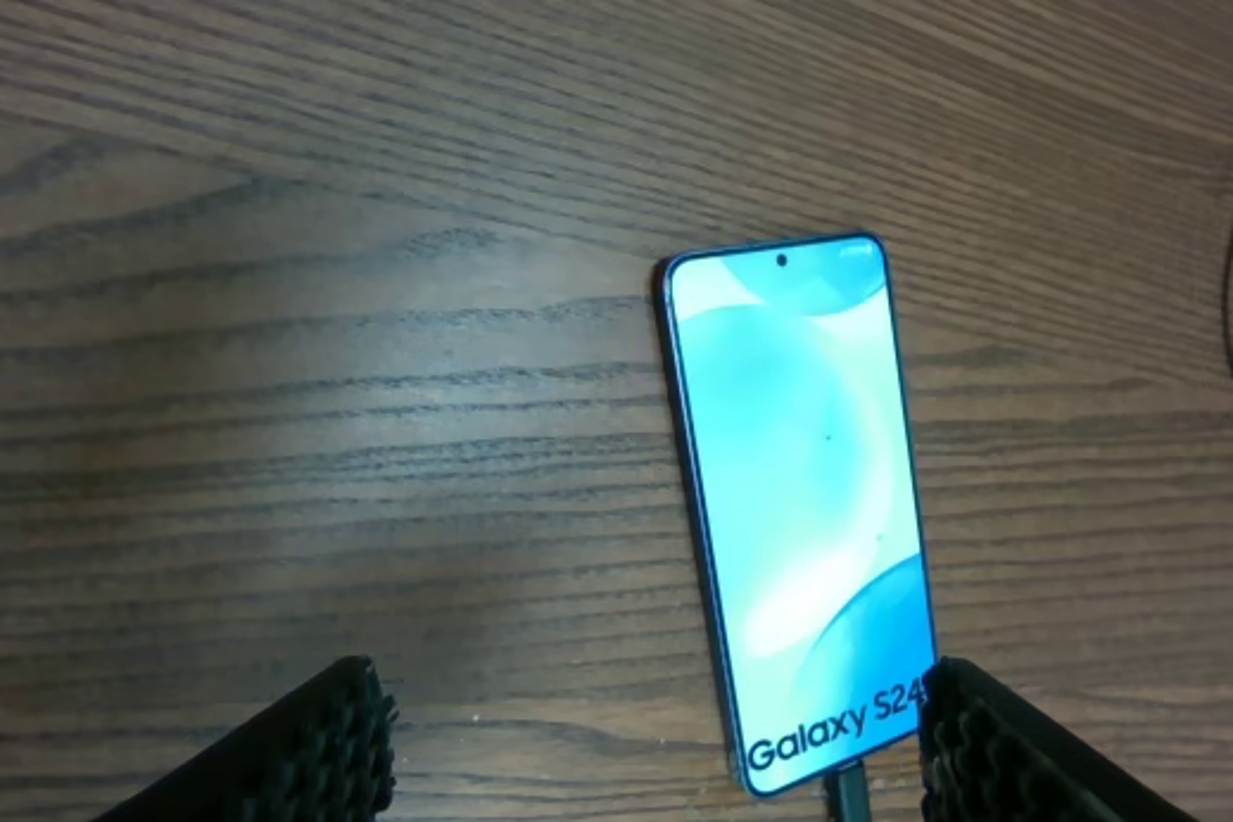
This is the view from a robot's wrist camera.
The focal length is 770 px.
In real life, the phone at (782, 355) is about 15.8 cm long.
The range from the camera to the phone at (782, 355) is 22.2 cm.
